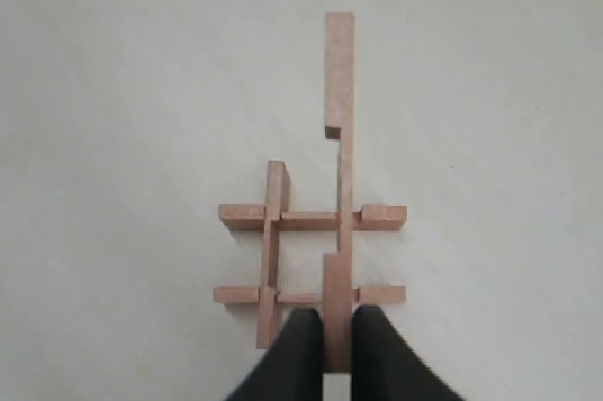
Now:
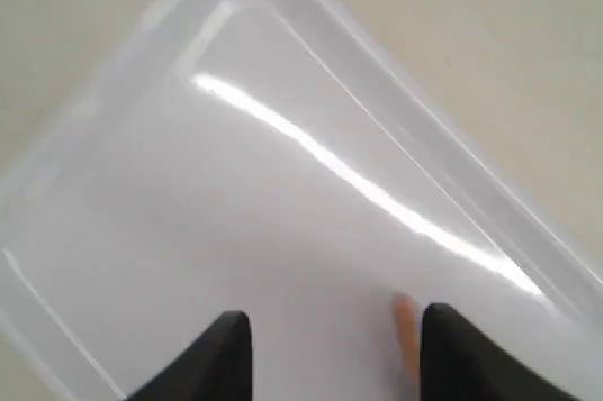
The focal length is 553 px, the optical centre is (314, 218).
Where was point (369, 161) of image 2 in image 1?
out of view
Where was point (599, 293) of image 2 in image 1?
out of view
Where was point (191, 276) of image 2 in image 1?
out of view
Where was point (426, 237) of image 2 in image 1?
out of view
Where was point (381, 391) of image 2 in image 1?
out of view
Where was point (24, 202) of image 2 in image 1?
out of view
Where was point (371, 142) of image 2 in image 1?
out of view
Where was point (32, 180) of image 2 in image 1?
out of view
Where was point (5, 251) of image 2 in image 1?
out of view
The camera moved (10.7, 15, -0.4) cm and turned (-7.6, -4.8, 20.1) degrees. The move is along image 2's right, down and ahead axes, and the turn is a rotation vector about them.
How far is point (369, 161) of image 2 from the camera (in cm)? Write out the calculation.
In image 1: out of view, so can't triangulate
Depth ≈ 22.4 cm
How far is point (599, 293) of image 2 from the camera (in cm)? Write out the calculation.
In image 1: out of view, so can't triangulate
Depth ≈ 21.1 cm
